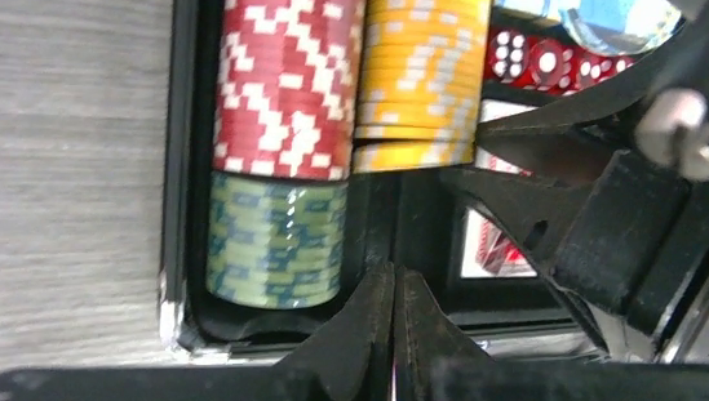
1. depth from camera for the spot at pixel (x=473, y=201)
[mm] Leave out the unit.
170
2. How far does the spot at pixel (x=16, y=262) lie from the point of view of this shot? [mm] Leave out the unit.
176
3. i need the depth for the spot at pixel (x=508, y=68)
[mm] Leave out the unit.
195
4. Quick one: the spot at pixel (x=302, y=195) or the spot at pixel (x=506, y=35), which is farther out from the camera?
spot at pixel (x=506, y=35)
